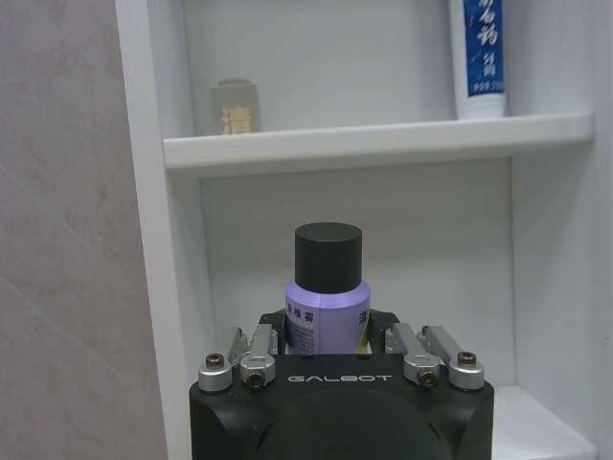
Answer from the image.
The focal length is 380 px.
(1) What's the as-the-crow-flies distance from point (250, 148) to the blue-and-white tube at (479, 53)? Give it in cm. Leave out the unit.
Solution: 17.6
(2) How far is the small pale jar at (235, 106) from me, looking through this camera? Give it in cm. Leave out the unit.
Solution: 26.0
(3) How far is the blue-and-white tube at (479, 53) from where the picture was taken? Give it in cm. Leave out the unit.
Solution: 26.1
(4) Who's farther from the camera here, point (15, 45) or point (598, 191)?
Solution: point (15, 45)
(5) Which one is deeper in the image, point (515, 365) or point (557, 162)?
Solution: point (515, 365)
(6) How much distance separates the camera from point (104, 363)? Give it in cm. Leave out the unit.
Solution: 31.7
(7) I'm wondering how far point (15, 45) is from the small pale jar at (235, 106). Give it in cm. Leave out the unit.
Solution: 18.2
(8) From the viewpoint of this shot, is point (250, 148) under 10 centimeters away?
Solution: no
